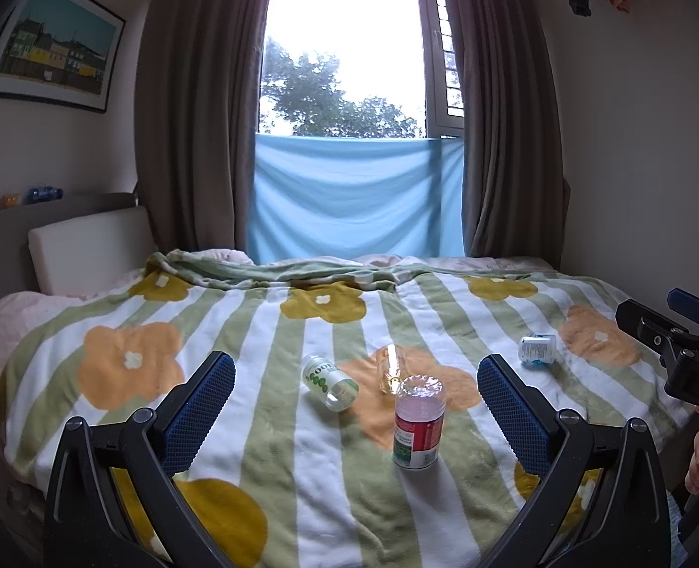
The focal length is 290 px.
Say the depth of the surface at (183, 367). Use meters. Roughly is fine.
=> 0.49 meters
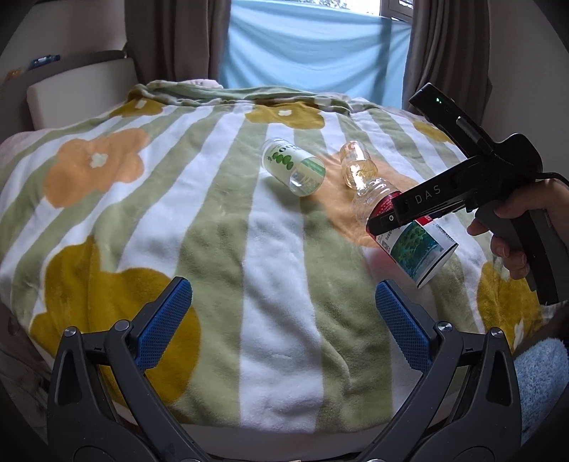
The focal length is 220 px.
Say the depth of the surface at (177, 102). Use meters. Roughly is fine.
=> 0.62 meters
